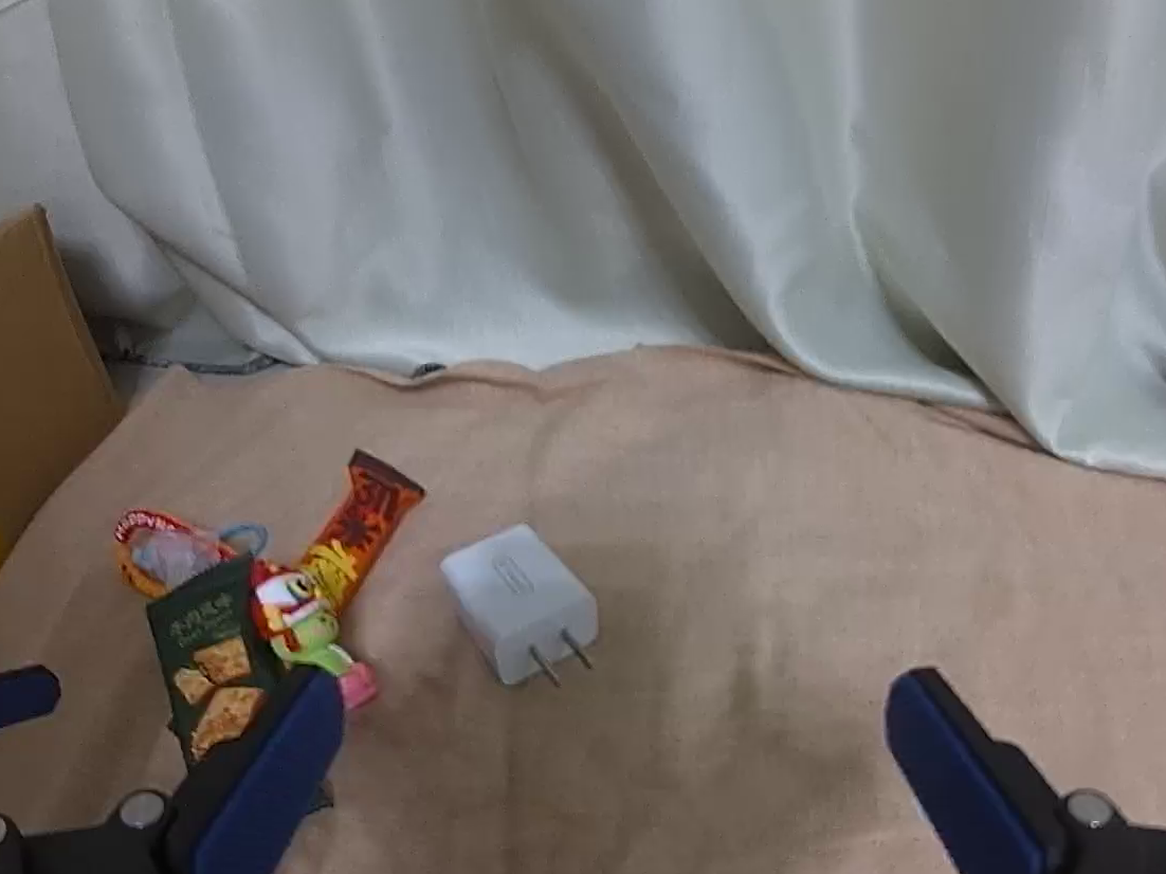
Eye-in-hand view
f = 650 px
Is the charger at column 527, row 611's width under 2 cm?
No
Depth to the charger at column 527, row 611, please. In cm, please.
20.6 cm
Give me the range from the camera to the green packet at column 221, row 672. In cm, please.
17.8 cm
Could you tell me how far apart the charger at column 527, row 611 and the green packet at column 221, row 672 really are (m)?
0.106 m
